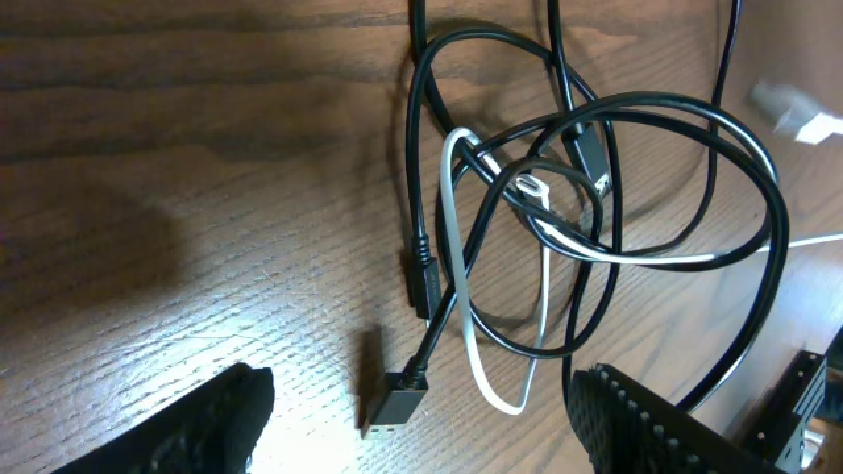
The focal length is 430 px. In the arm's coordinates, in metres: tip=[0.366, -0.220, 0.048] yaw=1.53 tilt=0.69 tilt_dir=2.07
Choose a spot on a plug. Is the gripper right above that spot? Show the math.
Plug: pixel (393, 406)
Where the gripper would land: (319, 320)
Gap right in the picture ≈ 0.022 m
Gap up in the picture ≈ -0.032 m
Picture right, in the arm's axes = (cos(yaw), sin(yaw)) = (cos(1.53), sin(1.53)) = (0.041, 0.999)
Picture up, in the arm's axes = (-sin(yaw), cos(yaw)) = (-0.999, 0.041)
Move = gap right × picture right + gap up × picture up = 0.022 × (0.041, 0.999) + (-0.032) × (-0.999, 0.041) = (0.033, 0.021) m
New position = tip + move = (0.366, -0.220) + (0.033, 0.021) = (0.399, -0.199) m
Length of the move = √(0.033² + 0.021²) = 0.039 m
Lined up (within 0.02 m)? 0.039 ≥ 0.02, so no
